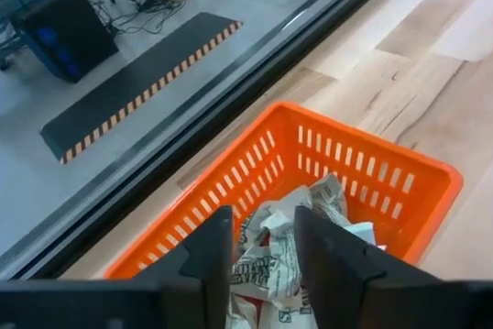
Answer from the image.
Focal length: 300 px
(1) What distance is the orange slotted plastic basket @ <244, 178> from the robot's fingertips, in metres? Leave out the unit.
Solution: 0.087
